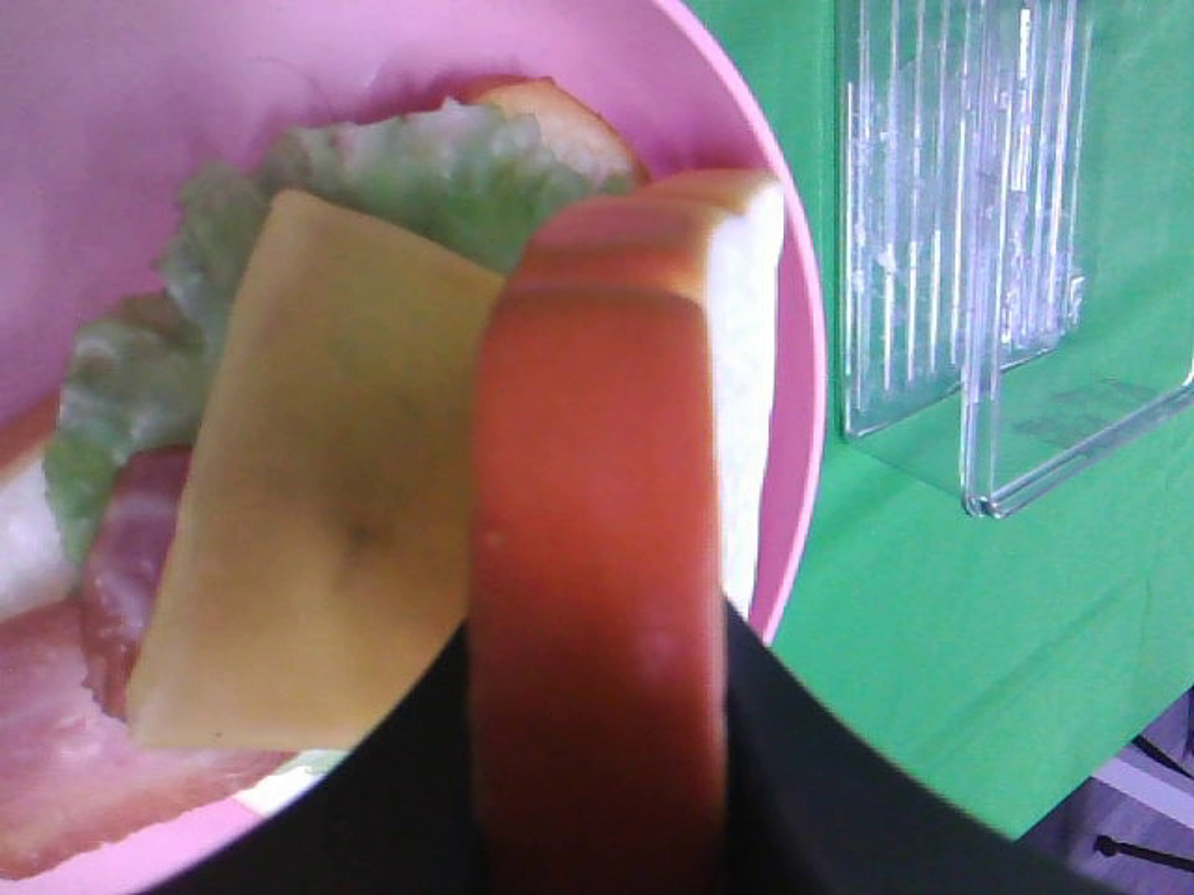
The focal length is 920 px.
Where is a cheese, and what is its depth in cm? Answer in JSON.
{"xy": [312, 592], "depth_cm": 13.6}
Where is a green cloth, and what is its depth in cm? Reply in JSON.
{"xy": [997, 653], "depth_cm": 36.2}
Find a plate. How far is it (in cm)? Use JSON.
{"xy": [125, 92], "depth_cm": 13.4}
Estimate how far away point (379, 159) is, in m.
0.139
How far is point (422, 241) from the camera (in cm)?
14.0
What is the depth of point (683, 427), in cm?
7.1
